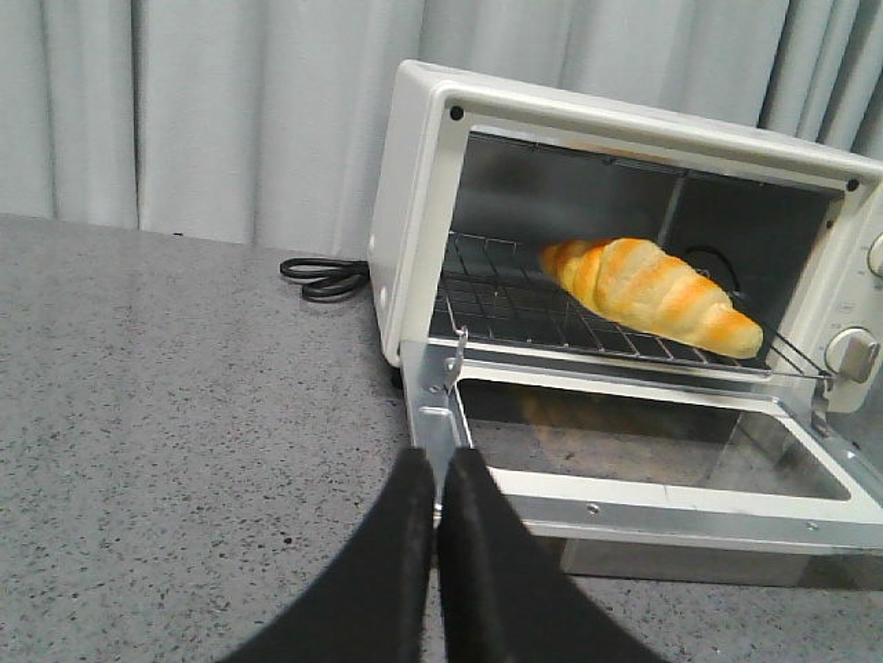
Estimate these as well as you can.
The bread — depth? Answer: about 43.5 centimeters
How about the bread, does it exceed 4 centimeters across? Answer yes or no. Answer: yes
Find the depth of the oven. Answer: about 44.4 centimeters
